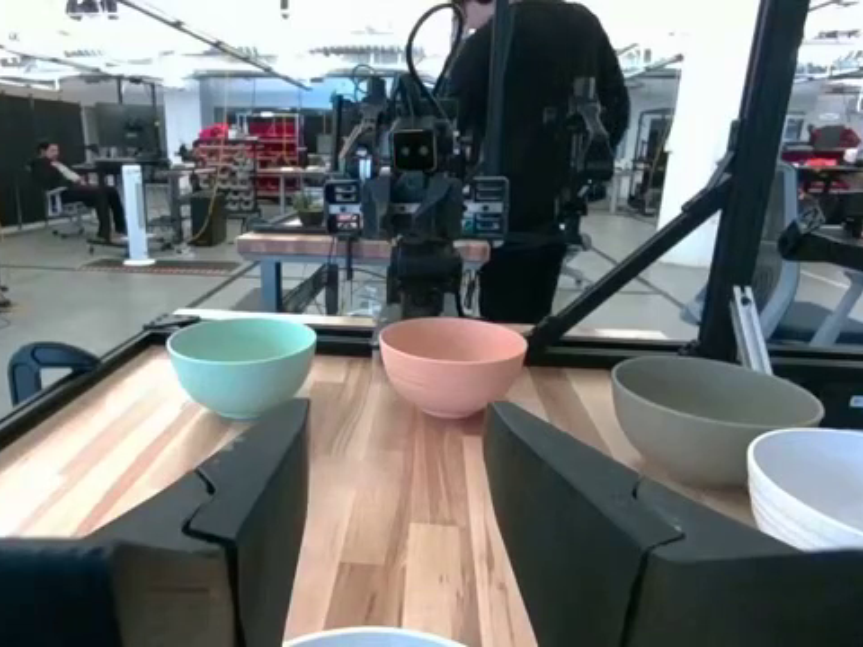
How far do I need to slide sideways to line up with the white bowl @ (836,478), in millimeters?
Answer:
right: 322
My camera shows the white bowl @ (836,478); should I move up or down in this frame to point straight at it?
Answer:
down
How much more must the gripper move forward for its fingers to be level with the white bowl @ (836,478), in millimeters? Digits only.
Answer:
243
